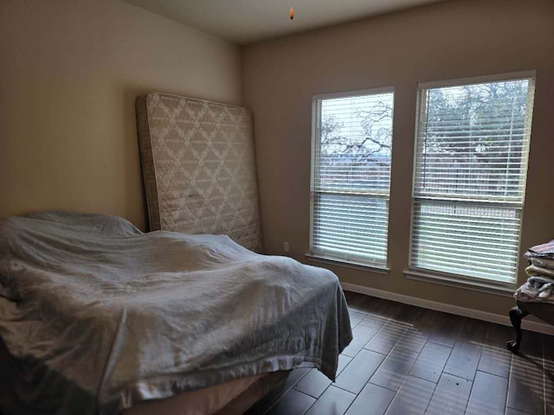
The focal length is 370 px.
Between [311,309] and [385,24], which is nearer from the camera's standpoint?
[311,309]

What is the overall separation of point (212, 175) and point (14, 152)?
66.8 inches

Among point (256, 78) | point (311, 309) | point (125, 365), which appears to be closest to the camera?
point (125, 365)

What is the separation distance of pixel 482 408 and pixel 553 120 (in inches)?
83.3

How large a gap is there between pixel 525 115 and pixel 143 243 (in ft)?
10.0

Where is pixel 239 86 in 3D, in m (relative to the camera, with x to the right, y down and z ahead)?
(-0.44, -1.42, 4.30)

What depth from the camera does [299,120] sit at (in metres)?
3.96

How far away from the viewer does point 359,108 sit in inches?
142

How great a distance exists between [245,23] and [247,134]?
1139 mm

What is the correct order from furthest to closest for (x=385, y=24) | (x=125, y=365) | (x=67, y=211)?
(x=385, y=24) → (x=67, y=211) → (x=125, y=365)

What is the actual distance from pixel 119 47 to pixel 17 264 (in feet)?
6.41

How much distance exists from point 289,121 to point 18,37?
245 centimetres

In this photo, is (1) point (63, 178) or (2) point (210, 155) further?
(2) point (210, 155)

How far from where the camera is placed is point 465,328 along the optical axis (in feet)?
9.82

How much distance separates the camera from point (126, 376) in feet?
4.15

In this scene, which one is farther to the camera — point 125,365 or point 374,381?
point 374,381

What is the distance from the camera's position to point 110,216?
2861 mm

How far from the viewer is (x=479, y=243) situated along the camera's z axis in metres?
3.14

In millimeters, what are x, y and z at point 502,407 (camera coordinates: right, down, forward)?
(1256, 1116, 2039)

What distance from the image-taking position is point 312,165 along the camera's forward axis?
3.95 m

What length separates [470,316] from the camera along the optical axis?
3.19 m

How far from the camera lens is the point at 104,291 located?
1.85m

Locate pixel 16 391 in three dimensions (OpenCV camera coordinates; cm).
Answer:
(-110, 77, 154)
